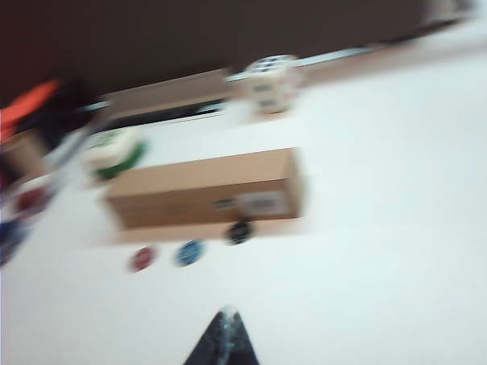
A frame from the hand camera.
Input: how far forward must the claw go to be level with the box at pixel (205, 186)
Use centimeters. Just the number.
Output: 32.9
Input: Which way should the end effector shift to line up with the box at pixel (205, 186), left or right?
Output: left
Input: To get my fingers lined up with the blue chip at pixel (191, 253), which way and how far do I move sideways? Use centimeters.
Output: left 9.1
Input: What is the depth gap between the gripper fingertips and the blue chip at pixel (191, 253), along the approach direction only? Use centimeters. Just the number.
Output: 29.1
Input: Robot, how far forward along the gripper's axis is the black chip at pixel (239, 232) from your fingertips? Use centimeters. Just the number.
Output: 30.7
